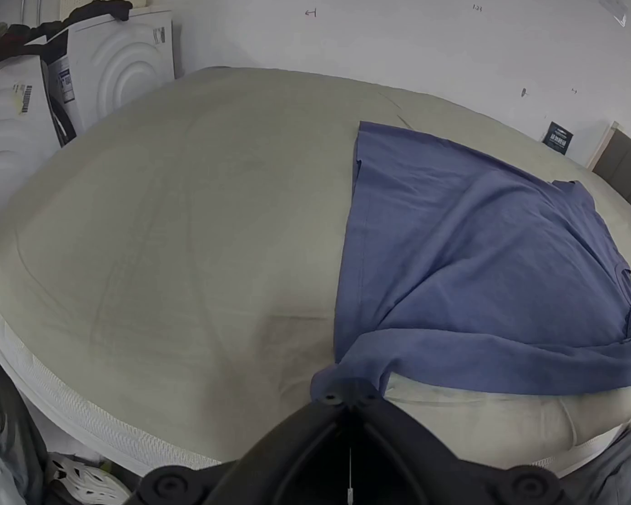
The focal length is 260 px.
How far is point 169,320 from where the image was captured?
17.8 cm

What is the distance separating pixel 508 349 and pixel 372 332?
111 millimetres

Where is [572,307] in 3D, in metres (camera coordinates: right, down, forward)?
(0.296, 0.061, 0.194)

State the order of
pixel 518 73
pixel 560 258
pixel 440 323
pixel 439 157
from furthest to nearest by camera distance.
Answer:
pixel 518 73 → pixel 439 157 → pixel 560 258 → pixel 440 323

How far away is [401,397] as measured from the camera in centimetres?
14.9

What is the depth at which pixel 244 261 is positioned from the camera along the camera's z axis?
8.75 inches

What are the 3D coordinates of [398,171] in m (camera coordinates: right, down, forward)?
(0.116, -0.116, 0.344)

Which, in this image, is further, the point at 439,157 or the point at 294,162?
the point at 439,157

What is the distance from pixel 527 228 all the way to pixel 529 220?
3.0 centimetres

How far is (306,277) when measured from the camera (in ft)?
0.706

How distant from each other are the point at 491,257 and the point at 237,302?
256 millimetres

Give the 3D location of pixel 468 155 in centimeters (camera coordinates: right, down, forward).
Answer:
(28.4, -19.1, 41.1)

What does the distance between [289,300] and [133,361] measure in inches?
5.22

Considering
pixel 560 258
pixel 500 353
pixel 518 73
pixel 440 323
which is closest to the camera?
pixel 500 353

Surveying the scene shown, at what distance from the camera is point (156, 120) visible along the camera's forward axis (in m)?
0.452

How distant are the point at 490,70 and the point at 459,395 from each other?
1245mm

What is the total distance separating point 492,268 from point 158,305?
31.8 cm

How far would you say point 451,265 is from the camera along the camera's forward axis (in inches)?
8.81

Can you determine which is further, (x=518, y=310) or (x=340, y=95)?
(x=340, y=95)

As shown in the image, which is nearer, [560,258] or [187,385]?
[187,385]

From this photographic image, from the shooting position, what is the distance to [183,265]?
21.4cm

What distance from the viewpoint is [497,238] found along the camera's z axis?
26.0 centimetres

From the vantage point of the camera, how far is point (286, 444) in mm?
62
